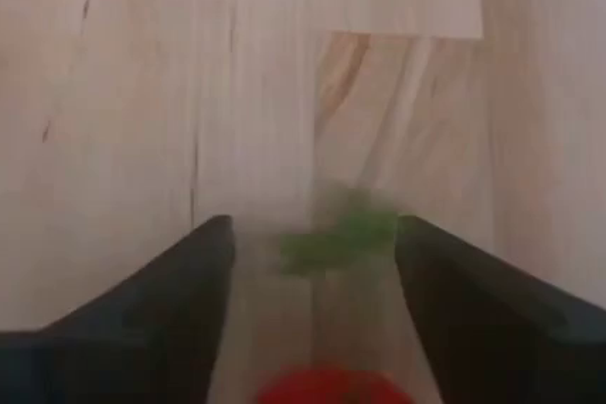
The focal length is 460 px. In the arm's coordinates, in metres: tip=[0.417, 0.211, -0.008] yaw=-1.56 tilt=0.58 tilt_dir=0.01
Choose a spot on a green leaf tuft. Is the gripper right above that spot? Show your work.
Green leaf tuft: at (340, 238)
Going straight down, the gripper lands at: (321, 230)
Gap right in the picture ≈ 0.005 m
Gap up in the picture ≈ -0.002 m
Picture right, in the arm's axes = (cos(yaw), sin(yaw)) = (cos(-1.56), sin(-1.56)) = (0.011, -1.000)
Picture up, in the arm's axes = (-sin(yaw), cos(yaw)) = (1.000, 0.011)
Move = gap right × picture right + gap up × picture up = 0.005 × (0.011, -1.000) + (-0.002) × (1.000, 0.011) = (-0.002, -0.005) m
Goal = tip + move = (0.417, 0.211) + (-0.002, -0.005) = (0.415, 0.206) m
Length of the move = √((-0.002)² + (-0.005)²) = 0.005 m
Lined up (within 0.02 m)? 0.005 < 0.02, so yes
